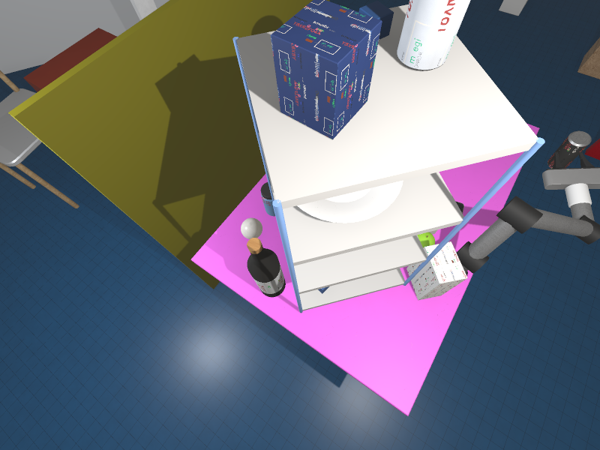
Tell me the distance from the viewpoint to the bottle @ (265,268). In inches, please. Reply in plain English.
Estimated at 27 inches.
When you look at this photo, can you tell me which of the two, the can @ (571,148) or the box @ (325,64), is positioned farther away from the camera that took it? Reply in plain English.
The can is farther.
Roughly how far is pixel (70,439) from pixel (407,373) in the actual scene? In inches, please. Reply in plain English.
61 inches
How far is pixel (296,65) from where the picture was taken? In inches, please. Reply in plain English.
Looks like 12 inches.
